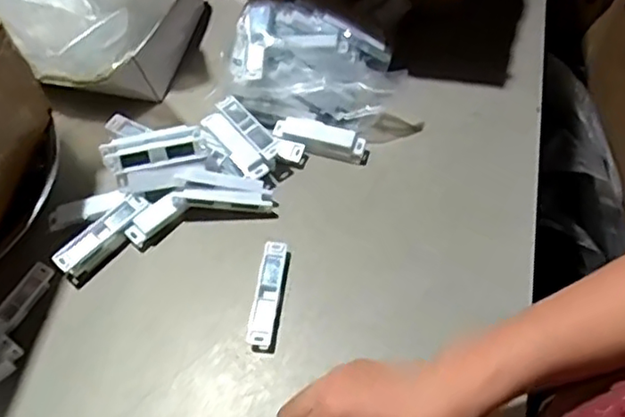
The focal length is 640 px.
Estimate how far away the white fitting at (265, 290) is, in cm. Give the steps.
Endpoints: (280, 241), (256, 351)
Real span ≈ 9.9 cm
Apparent span = √((280 - 256)² + (351 - 241)²) = 113 px
Distance = focal length · real span / apparent span = 640 · 9.9 / 113 = 56.1 cm
